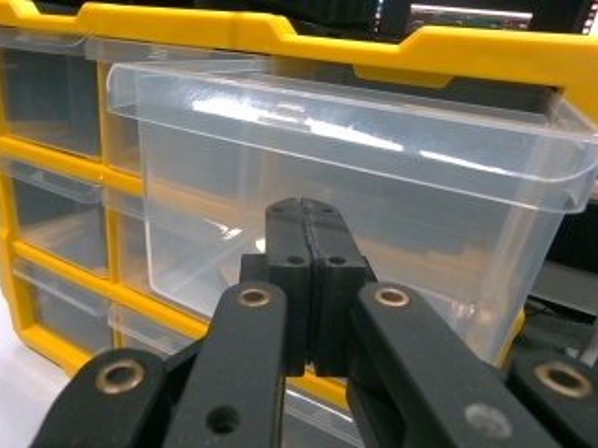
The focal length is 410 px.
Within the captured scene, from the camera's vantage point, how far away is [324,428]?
9.76 inches

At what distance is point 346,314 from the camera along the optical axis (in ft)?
0.277

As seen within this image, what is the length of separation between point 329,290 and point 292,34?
147 mm

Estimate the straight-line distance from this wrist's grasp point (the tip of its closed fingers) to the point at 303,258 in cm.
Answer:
2.6

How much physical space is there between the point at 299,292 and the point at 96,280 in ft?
0.911

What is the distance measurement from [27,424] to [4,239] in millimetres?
157

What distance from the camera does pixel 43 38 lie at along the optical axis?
0.246 meters

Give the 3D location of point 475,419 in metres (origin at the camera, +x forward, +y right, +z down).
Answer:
(0.050, 0.021, 0.023)

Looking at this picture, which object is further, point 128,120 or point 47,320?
point 47,320

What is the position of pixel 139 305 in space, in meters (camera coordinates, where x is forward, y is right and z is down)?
(0.294, -0.120, 0.061)

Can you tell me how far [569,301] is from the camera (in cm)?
150.0

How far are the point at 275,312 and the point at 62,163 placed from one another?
0.278 m

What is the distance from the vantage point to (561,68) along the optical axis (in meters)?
0.150

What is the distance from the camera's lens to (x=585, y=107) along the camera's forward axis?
15.1 cm

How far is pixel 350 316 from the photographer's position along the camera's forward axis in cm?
8.2

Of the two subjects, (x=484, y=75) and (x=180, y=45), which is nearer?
(x=484, y=75)

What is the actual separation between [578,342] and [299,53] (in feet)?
6.217

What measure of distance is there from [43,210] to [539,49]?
34.1 centimetres

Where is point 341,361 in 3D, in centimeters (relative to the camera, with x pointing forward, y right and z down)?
(8.7, 0.9, 2.9)

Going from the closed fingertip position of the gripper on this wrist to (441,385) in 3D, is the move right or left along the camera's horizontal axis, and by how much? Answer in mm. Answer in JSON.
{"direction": "right", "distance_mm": 19}

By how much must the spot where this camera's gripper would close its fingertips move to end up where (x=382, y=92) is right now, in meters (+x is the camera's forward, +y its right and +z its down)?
(0.070, 0.037, -0.067)

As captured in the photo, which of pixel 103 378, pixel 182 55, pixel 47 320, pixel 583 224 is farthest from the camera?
pixel 583 224

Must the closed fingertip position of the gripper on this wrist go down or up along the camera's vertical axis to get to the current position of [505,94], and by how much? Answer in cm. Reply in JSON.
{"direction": "up", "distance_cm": 6.2}

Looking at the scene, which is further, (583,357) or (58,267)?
(583,357)

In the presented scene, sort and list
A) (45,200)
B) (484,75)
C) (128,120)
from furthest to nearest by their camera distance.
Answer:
(45,200) → (128,120) → (484,75)

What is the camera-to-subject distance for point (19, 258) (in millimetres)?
343

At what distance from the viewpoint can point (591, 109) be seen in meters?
0.150
